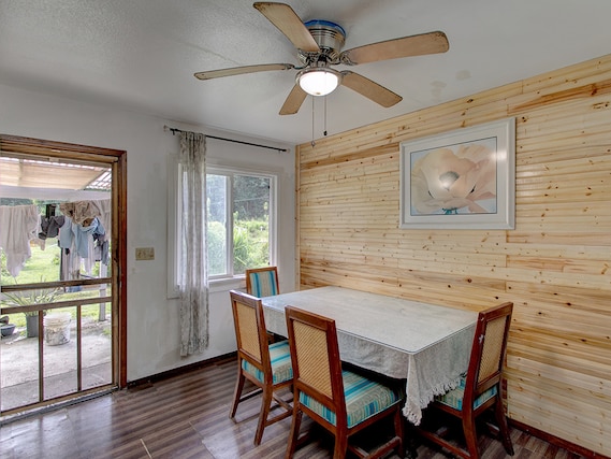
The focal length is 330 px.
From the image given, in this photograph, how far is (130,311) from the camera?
312cm

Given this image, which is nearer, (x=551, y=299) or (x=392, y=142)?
(x=551, y=299)

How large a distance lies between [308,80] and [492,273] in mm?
1932

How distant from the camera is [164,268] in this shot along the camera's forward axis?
3.32 metres

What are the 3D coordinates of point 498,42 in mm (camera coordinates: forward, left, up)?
(1854, -1102, 1063)

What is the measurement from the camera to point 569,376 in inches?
82.7

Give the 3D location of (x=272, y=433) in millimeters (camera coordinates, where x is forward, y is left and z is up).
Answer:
(2378, 232, -1449)

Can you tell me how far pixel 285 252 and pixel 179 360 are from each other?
5.55 ft

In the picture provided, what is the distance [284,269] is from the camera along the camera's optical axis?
4.28 metres

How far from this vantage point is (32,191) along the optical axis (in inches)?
125

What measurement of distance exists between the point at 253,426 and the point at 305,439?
48cm

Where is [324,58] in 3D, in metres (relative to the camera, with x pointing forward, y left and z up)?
(1.80, -0.11, 0.92)

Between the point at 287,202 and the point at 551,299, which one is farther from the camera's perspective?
the point at 287,202

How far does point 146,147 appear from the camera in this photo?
3.21 m

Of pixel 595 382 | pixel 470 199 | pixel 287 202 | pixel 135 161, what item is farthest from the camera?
pixel 287 202

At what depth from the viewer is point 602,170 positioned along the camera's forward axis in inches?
78.1

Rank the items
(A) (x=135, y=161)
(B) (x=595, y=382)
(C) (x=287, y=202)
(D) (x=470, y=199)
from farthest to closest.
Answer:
1. (C) (x=287, y=202)
2. (A) (x=135, y=161)
3. (D) (x=470, y=199)
4. (B) (x=595, y=382)

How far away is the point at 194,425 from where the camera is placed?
2.52m

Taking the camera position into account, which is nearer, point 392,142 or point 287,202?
point 392,142

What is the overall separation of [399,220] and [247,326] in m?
1.68

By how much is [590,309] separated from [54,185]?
4470mm

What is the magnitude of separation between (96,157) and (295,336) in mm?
2433

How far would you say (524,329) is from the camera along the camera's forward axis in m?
2.30
